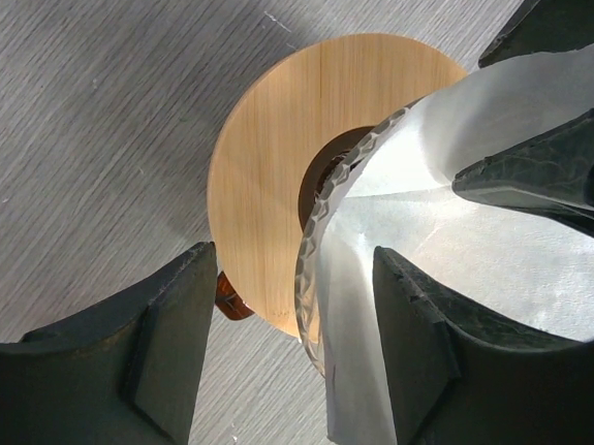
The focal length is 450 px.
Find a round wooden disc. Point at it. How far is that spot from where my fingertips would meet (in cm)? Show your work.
Where the fingertips would meet: at (292, 253), depth ≈ 14.9 cm
Round wooden disc: at (347, 81), depth ≈ 15.5 cm
Forward = object depth - fingertip depth = 15.5 - 14.9 = 0.6 cm
Right of the fingertips ≈ 1.9 cm
Down from the fingertips ≈ -5.9 cm
Straight-line distance = √(forward² + right² + down²) = √(0.6² + 1.9² + (-5.9)²) = 6.2 cm
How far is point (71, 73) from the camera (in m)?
0.214
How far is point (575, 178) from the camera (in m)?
0.081
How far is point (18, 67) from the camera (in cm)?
20.8
